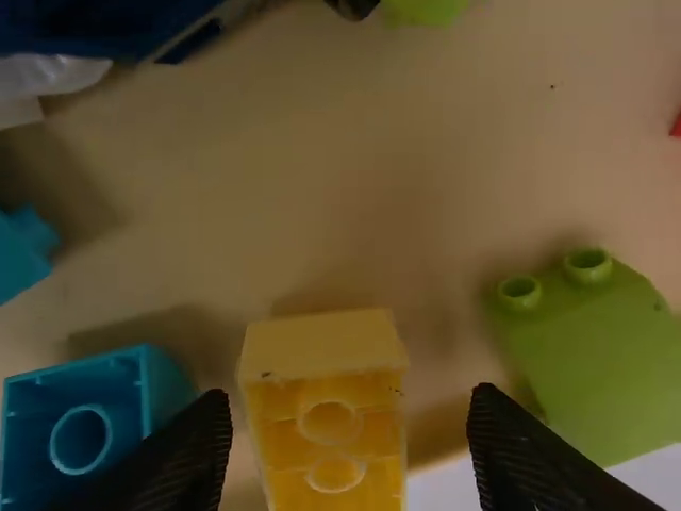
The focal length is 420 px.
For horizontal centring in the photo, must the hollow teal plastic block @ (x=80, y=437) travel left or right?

right

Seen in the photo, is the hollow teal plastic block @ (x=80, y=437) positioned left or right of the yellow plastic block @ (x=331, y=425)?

left

